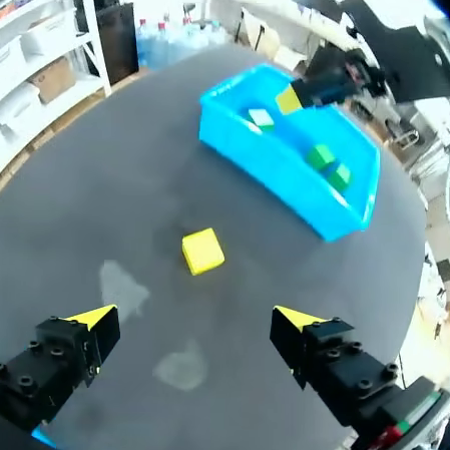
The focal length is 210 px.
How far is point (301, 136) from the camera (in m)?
0.287
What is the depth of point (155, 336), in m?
0.190
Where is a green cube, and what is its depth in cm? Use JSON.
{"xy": [319, 157], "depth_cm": 24.1}
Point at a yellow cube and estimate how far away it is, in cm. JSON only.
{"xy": [200, 247], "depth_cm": 19.1}
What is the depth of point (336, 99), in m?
0.122
